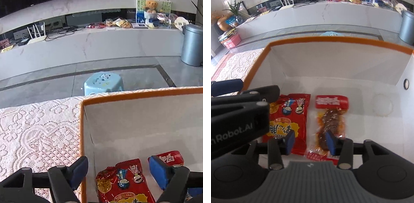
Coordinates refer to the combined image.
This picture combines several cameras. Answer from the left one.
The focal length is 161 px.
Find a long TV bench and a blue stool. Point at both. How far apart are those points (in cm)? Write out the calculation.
Long TV bench: pixel (75, 44), depth ≈ 136.0 cm
Blue stool: pixel (104, 82), depth ≈ 97.1 cm
Gap in the image plane ≈ 58.4 cm
Depth gap = 136.0 - 97.1 = 38.9 cm
Distance = sqrt(gap in the image plane^2 + depth gap^2) = sqrt(58.4^2 + 38.9^2) = 70.2 cm
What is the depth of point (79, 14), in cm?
137.9
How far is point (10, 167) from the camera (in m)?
0.286
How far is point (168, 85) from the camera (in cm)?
120.2
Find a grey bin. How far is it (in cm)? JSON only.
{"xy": [194, 44], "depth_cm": 129.1}
